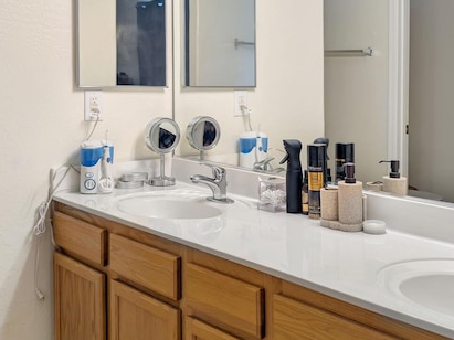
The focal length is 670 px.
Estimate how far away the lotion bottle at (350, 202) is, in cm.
203.9
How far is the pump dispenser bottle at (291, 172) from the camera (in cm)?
231.2
